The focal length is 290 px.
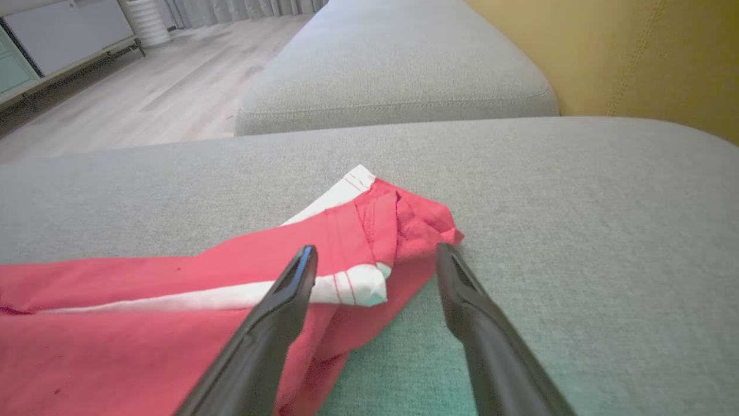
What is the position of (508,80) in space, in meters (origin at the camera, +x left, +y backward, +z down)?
(-0.220, -0.469, -0.202)

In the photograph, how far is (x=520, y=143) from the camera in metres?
0.270

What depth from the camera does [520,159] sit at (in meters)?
0.244

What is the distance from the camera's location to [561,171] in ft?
0.749

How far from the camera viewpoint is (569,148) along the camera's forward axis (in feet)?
0.851

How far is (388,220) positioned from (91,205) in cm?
26.6

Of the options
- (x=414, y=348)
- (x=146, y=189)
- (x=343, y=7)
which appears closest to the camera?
(x=414, y=348)

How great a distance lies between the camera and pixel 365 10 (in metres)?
0.838

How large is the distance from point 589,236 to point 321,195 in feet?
0.590

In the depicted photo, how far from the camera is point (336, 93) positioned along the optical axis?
1.567ft

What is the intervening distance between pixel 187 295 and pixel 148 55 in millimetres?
3138

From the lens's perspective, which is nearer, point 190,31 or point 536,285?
point 536,285

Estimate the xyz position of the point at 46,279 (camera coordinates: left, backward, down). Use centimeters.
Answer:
(16.1, -13.5, 3.5)

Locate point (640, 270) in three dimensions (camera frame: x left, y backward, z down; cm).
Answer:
(-15.3, -15.6, 3.5)

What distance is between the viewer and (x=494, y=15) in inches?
32.83

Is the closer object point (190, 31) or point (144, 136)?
point (144, 136)

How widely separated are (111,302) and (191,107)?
1.614m

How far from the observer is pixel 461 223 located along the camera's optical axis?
0.189 m

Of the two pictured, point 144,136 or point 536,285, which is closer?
point 536,285

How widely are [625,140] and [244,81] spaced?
69.85 inches

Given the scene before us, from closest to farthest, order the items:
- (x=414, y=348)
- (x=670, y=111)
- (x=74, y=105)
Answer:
(x=414, y=348), (x=670, y=111), (x=74, y=105)

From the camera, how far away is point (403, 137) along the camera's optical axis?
0.965ft

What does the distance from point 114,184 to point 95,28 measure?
265.9 cm
